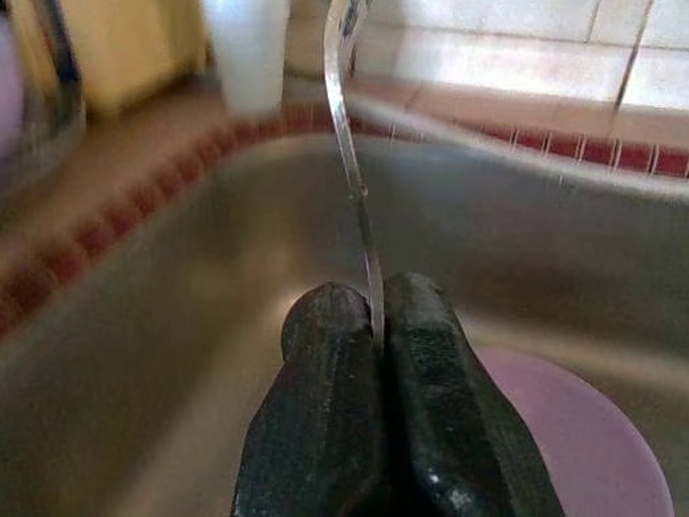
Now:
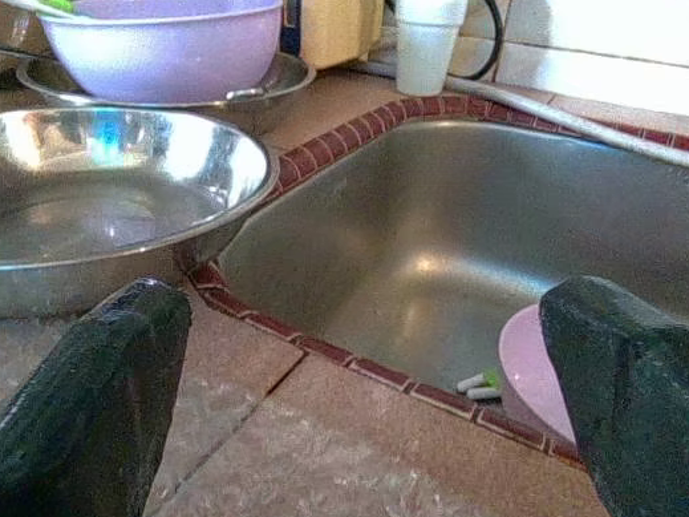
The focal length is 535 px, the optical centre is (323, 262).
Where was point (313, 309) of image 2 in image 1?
[147, 406]
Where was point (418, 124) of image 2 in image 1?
[254, 149]
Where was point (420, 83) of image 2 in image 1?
[251, 95]
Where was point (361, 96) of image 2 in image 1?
[181, 121]
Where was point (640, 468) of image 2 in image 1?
on the gripper
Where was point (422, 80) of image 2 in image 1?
[253, 92]
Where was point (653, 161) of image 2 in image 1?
[529, 170]
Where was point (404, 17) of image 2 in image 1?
[215, 19]
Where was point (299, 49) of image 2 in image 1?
[80, 75]
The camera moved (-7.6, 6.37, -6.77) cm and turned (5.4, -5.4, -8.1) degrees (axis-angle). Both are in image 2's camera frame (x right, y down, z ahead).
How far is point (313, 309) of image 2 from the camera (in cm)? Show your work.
Same point in image 1: (147, 406)
Lens distortion: small
Corrected for the turn = (147, 406) rotated by (-5.4, 5.4, 8.1) degrees = (175, 434)
Disparity in x = 175 - 313 = -138 px
Pixels from centre = 175 - 323 = -148 px
Depth = (focal length * move right - pixels from centre * move ahead) / disparity = (535 * (-7.6) - (-148) * (-6.77)) / (-138) = (-4066 - 1001.96) / (-138) = -5067.96 / (-138) = 36.7 cm
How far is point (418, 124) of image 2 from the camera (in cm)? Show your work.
Same point in image 1: (254, 149)
Lens distortion: small
Corrected for the turn = (254, 149) rotated by (-5.4, 5.4, 8.1) degrees = (318, 196)
Disparity in x = 318 - 418 = -100 px
Pixels from centre = 318 - 323 = -5 px
Depth = (focal length * move right - pixels from centre * move ahead) / disparity = (535 * (-7.6) - (-5) * (-6.77)) / (-100) = (-4066 - 33.85) / (-100) = -4099.85 / (-100) = 41.0 cm
